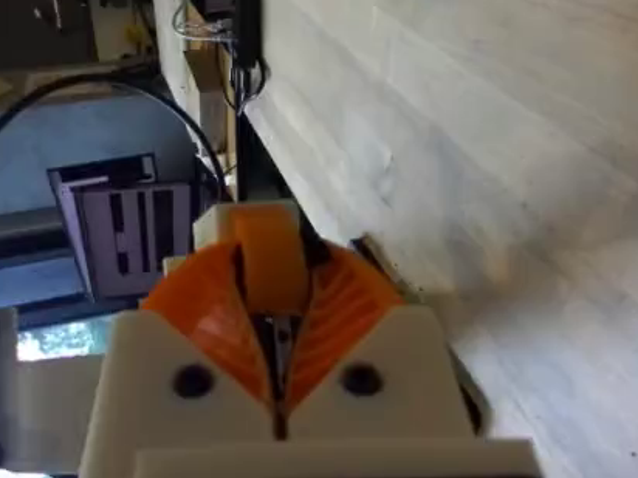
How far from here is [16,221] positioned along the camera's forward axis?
3103 mm

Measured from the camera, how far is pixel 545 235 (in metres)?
0.299

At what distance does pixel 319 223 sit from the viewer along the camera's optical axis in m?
0.612

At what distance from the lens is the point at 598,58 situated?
253 mm

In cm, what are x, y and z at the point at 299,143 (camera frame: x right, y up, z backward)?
(-2.2, 10.7, -63.1)

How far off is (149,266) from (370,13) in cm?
95.9

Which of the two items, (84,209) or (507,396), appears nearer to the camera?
(507,396)

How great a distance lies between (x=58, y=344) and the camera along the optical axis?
323.3 centimetres

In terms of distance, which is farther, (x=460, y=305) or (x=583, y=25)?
(x=460, y=305)

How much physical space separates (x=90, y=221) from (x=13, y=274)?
2404 mm

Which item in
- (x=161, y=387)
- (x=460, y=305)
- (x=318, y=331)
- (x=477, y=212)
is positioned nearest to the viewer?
(x=161, y=387)

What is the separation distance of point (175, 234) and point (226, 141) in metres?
0.350

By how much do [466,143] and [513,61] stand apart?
59 millimetres

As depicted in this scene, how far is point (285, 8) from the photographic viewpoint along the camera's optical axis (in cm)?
60.5

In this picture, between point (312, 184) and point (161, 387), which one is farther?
point (312, 184)

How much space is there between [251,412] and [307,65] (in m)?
0.490

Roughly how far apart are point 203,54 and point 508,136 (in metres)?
1.269

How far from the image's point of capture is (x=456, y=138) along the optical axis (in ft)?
1.169

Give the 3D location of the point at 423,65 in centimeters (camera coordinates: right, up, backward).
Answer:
(6.7, 11.3, -37.7)

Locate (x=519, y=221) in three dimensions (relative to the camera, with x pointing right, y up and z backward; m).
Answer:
(0.107, 0.009, -0.316)

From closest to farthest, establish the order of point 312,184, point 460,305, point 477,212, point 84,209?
point 477,212 < point 460,305 < point 312,184 < point 84,209

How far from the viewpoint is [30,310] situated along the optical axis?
3.165 m

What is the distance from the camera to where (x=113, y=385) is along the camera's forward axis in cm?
13.9
